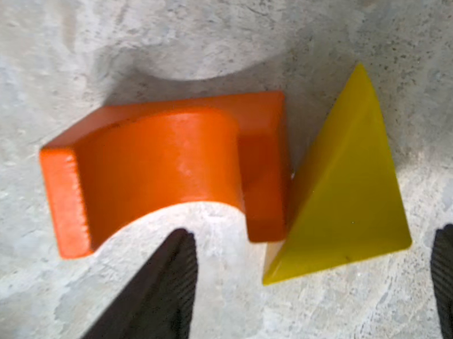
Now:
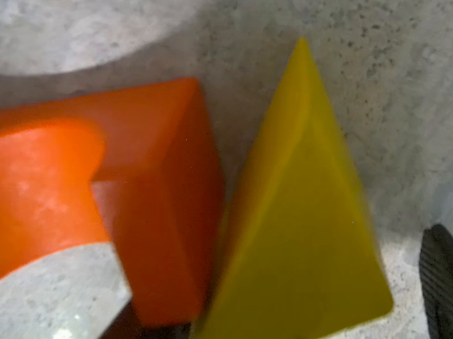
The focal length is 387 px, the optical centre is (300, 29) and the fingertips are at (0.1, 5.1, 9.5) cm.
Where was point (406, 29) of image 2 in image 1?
[424, 59]
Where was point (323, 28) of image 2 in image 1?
[367, 55]
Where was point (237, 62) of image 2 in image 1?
[309, 76]
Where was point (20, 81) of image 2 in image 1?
[167, 82]
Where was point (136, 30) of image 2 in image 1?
[245, 51]
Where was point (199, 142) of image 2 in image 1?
[284, 126]
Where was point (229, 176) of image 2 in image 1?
[296, 160]
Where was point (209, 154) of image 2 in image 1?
[288, 138]
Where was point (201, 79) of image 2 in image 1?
[284, 87]
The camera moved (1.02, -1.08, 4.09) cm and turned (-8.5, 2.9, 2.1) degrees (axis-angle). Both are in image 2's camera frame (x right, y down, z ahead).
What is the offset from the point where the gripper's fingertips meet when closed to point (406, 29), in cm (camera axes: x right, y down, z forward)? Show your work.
Same point in image 1: (424, 59)
Lens distortion: small
With the camera's turn undone = (424, 59) rotated by (8.5, -2.9, -2.1) degrees = (403, -3)
Parallax in y = -3 − 29 = -32 px
Pixels from centre = -3 − 29 = -32 px
Depth = (focal length × move down − pixels from centre × move ahead) / parallax = (387 × (-1.08) − (-32) × 4.09) / (-32) = (-417.96 − (-130.88)) / (-32) = -287.08 / (-32) = 9.0 cm
Right of the camera = (x − centre x) × depth / focal length = (406 − 300) × 9.0 / 387 = 2.5 cm
Down from the camera = (y − centre y) × depth / focal length = (29 − 29) × 9.0 / 387 = 0.0 cm
Offset = (right, down, depth) − fingertips = (2.5, 0.0, 9.0) − (0.1, 5.1, 9.5) = (2.4, -5.1, -0.5) cm
Is that point where the fingertips would close? no
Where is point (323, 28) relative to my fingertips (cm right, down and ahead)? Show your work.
Same point in image 1: (367, 55)
Lens distortion: small
With the camera's turn undone = (367, 55) rotated by (8.5, -2.9, -2.1) degrees = (347, -5)
Parallax in y = -5 − 28 = -33 px
Pixels from centre = -5 − 29 = -34 px
Depth = (focal length × move down − pixels from centre × move ahead) / parallax = (387 × (-1.08) − (-34) × 4.09) / (-33) = (-417.96 − (-139.06)) / (-33) = -278.9 / (-33) = 8.5 cm
Right of the camera = (x − centre x) × depth / focal length = (323 − 300) × 8.5 / 387 = 0.5 cm
Down from the camera = (y − centre y) × depth / focal length = (28 − 29) × 8.5 / 387 = 0.0 cm
Offset = (right, down, depth) − fingertips = (0.5, 0.0, 8.5) − (0.1, 5.1, 9.5) = (0.4, -5.1, -1.0) cm
Is that point where the fingertips would close? no
